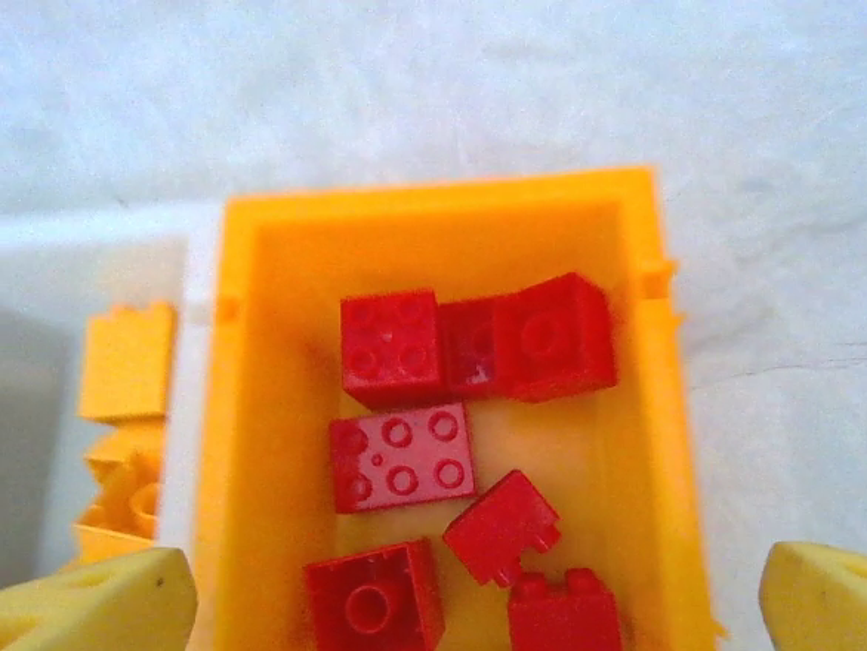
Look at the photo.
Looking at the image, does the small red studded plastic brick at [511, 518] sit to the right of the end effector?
Yes
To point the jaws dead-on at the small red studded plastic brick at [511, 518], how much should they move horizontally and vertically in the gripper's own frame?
You'd move 0.5 inches right and 2.0 inches down.
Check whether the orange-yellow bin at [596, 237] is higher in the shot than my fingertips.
Yes.
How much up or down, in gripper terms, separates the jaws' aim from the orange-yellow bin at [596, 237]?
Approximately 1.2 inches up.
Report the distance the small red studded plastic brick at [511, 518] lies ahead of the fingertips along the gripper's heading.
That'd be 2.7 inches.
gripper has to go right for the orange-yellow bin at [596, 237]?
Yes
